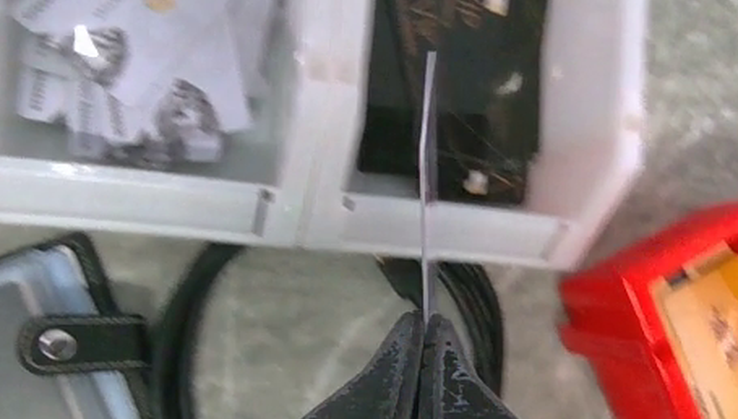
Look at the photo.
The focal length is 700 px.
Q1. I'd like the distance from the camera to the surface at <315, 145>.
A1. 24.7 cm

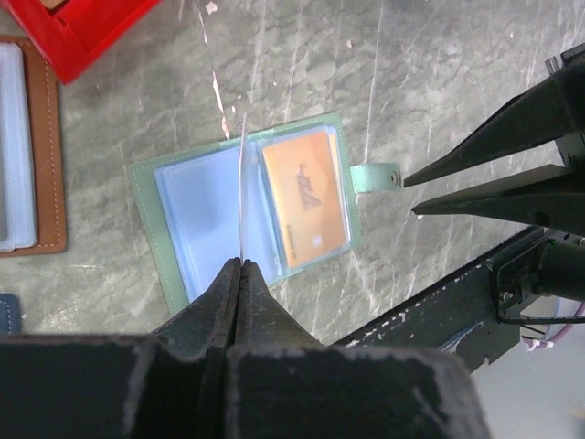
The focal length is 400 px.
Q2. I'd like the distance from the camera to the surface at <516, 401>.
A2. 51.4 cm

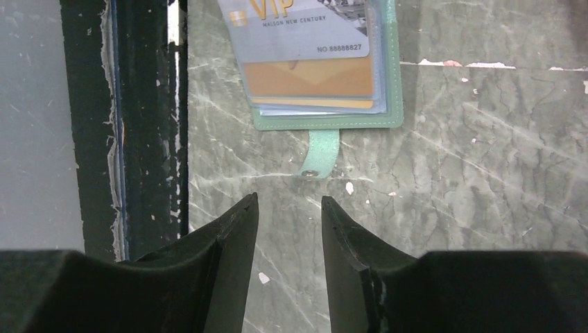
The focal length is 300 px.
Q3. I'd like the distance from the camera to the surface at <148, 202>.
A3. 26.9 cm

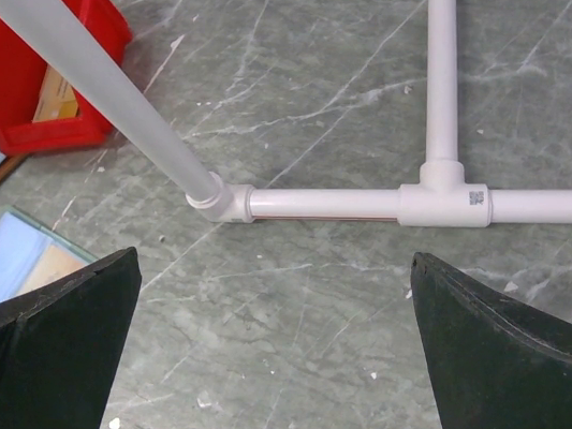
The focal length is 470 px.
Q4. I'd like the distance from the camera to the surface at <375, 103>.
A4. 42.9 cm

